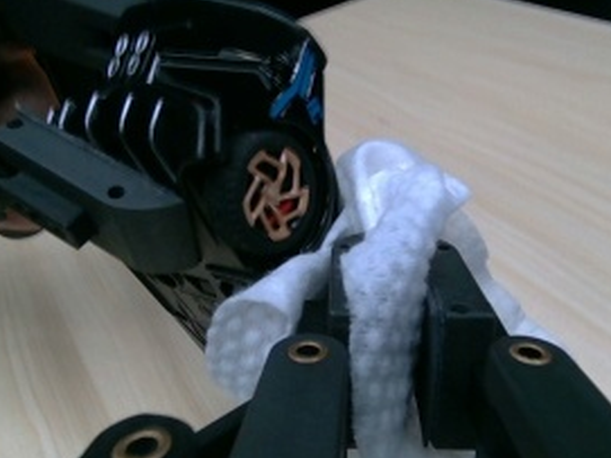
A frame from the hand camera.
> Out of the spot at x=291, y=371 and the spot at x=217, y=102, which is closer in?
the spot at x=291, y=371
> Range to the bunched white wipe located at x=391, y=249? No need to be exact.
9 centimeters
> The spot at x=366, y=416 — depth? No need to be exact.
8 centimeters
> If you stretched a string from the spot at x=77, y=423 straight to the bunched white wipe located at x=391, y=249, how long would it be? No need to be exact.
18 centimeters
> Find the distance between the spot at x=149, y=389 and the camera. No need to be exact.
21 centimeters
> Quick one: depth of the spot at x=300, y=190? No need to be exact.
12 centimeters
